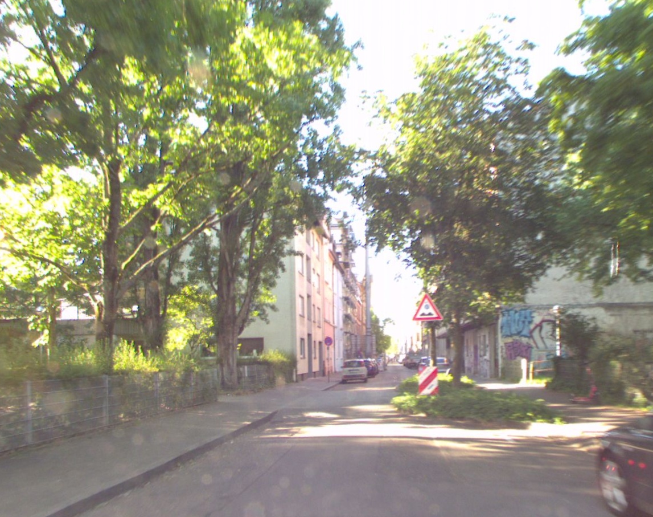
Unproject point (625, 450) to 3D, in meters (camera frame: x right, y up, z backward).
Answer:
(2.70, -1.69, -4.68)

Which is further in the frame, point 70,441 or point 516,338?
point 516,338

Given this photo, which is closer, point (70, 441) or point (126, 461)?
point (126, 461)

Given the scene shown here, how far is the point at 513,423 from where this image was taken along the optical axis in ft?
38.1

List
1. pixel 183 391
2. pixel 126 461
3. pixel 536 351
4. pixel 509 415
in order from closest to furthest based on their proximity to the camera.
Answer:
pixel 126 461
pixel 509 415
pixel 183 391
pixel 536 351

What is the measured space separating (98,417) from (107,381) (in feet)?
2.57

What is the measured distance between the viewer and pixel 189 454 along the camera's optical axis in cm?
889

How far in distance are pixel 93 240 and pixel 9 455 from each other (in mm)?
10476

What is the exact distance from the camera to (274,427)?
519 inches

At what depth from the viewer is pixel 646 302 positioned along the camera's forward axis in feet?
98.8

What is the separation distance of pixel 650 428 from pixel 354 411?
1146cm

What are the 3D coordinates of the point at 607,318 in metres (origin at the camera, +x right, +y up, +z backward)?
(15.64, -3.32, -30.15)

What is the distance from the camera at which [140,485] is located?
275 inches

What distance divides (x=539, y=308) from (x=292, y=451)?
2503cm

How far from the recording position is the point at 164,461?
26.4 feet

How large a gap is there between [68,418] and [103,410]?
1183mm

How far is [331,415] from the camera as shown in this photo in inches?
586

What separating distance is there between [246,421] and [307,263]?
94.8 ft

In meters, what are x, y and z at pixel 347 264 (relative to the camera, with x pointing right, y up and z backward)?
(2.66, -1.01, -66.20)

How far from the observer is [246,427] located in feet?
40.9

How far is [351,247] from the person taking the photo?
1893 cm

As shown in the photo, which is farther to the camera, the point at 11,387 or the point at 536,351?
the point at 536,351

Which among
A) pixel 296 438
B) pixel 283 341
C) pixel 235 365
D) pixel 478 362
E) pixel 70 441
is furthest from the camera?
pixel 478 362
